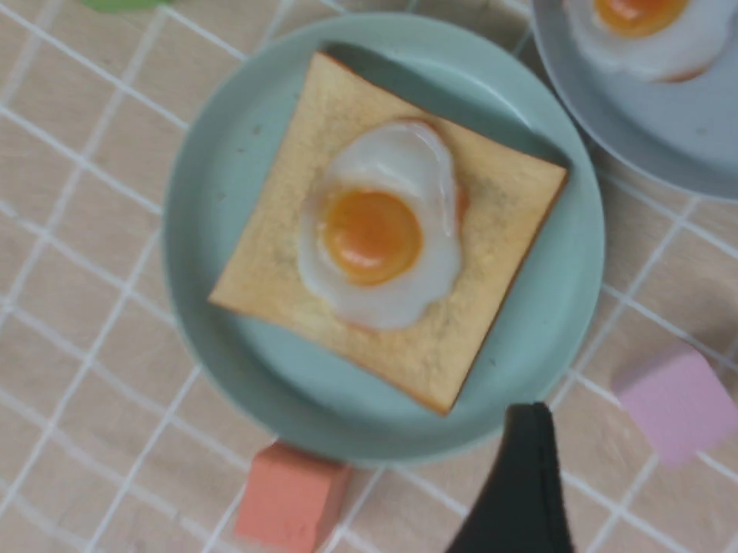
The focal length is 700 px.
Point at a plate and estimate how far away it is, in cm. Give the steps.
Location: (326, 405)
Opposite edges: (205, 367), (561, 108)
Apparent size = sqrt((561 - 205)**2 + (367 - 108)**2) = 440 px
Actual size ~ 18.5 cm
Distance from the camera = focal length * actual size / apparent size = 700 * 18.5 / 440 = 29.4 cm
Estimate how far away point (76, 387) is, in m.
0.330
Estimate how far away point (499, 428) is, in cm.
28.6
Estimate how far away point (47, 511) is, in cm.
33.5
